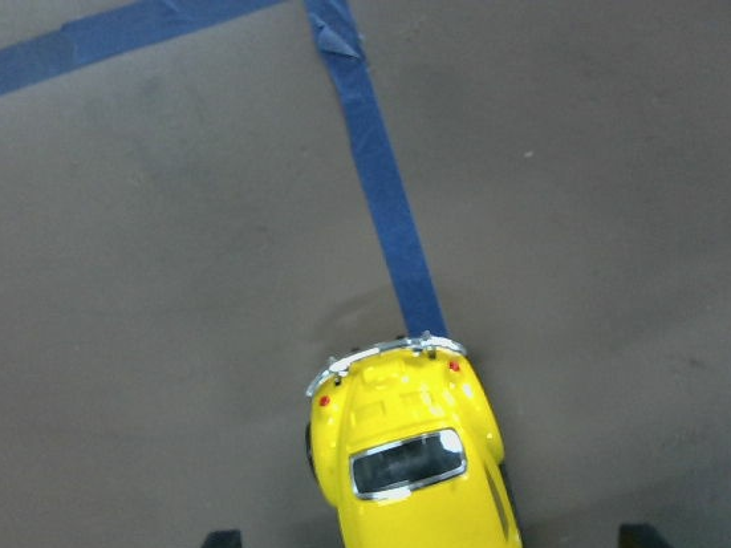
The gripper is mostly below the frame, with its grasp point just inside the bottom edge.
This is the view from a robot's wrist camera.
Looking through the wrist camera, the vertical separation between the gripper's forward line and the car located at (417,518) is 16 millimetres up.
The off-center distance of the car located at (417,518) from the gripper centerline is 4 millimetres to the left.
